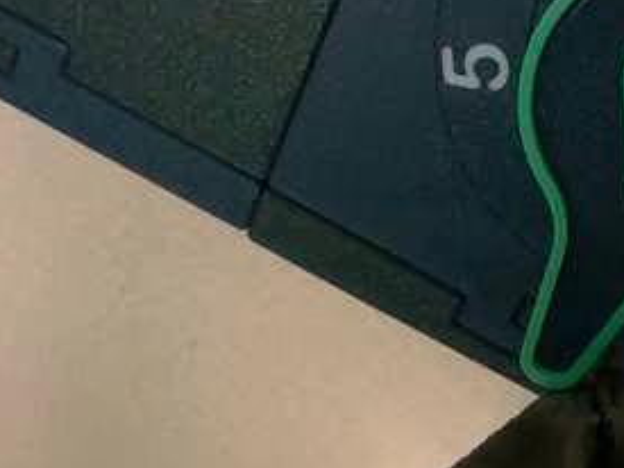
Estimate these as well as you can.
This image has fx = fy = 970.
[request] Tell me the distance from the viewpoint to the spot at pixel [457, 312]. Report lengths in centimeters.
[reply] 15.7 cm
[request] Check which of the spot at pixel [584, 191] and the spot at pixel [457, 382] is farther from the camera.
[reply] the spot at pixel [457, 382]
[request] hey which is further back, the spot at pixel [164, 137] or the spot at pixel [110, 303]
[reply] the spot at pixel [110, 303]
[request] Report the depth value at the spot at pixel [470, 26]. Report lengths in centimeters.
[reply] 13.7 cm
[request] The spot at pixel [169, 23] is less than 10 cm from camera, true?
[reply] no
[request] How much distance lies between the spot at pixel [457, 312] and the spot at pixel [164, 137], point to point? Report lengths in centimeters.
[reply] 5.5 cm
